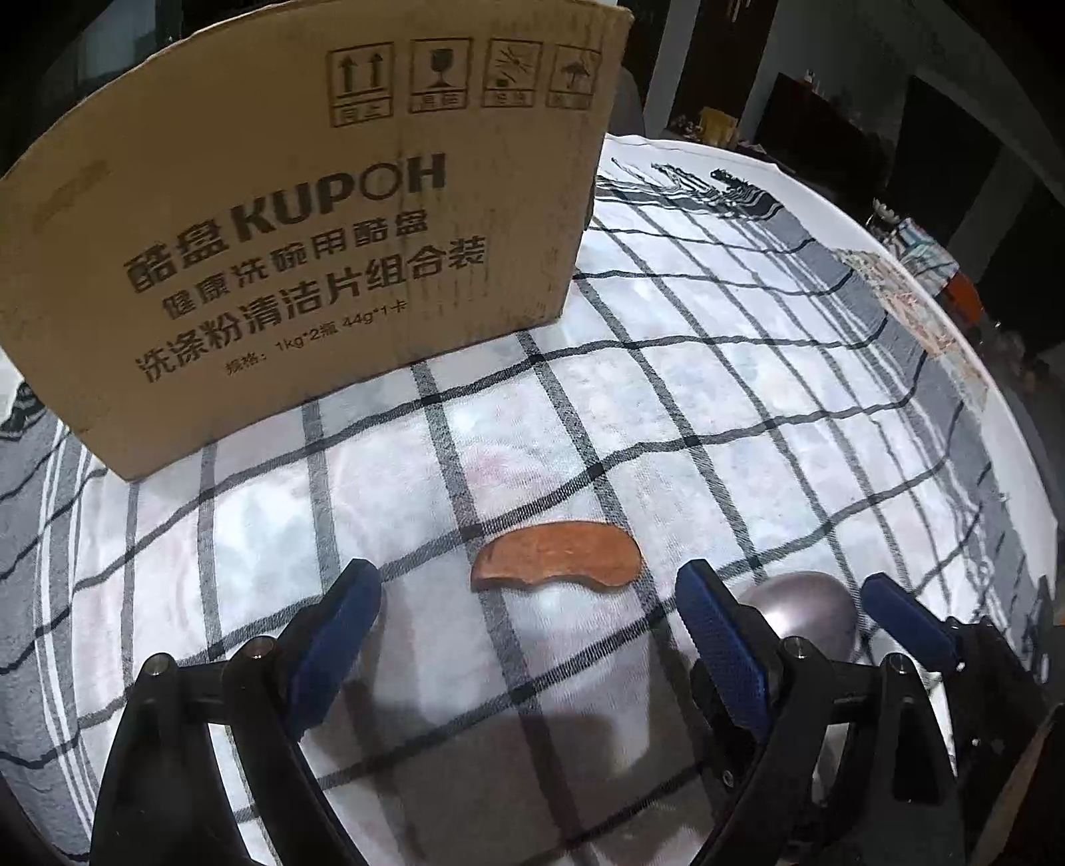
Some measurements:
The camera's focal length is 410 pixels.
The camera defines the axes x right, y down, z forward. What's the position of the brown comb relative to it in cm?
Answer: (1.0, 3.2, 12.6)
